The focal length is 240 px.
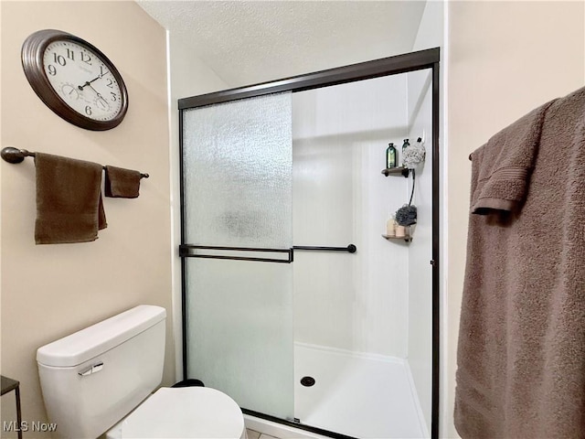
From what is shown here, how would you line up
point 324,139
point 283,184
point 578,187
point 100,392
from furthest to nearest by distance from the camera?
point 324,139, point 283,184, point 100,392, point 578,187

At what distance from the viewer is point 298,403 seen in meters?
1.56

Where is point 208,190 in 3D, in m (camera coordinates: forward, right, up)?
(1.52, -0.52, 0.18)

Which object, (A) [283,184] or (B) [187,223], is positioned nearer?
(A) [283,184]

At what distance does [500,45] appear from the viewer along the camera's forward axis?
2.23ft

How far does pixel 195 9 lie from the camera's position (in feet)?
4.34

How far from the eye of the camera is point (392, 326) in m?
2.00

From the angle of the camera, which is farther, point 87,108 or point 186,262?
point 186,262

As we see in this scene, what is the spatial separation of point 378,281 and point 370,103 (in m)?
1.46

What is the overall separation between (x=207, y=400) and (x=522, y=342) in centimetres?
114

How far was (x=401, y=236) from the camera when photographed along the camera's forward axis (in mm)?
1780

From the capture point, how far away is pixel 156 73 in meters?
1.43

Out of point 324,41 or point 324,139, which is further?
point 324,139

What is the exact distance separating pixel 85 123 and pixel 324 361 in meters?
2.21

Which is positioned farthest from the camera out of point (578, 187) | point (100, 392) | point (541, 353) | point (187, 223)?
point (187, 223)

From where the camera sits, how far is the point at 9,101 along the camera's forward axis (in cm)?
86

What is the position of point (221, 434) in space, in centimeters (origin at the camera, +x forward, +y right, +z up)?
(88, -26, -78)

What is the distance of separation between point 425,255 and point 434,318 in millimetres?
350

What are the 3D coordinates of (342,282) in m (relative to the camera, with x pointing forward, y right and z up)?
(2.10, 0.43, -0.54)

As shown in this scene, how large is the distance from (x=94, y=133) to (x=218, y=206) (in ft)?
2.19

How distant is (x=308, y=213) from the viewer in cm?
216

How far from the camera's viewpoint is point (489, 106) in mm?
741

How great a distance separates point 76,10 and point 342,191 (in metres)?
1.82
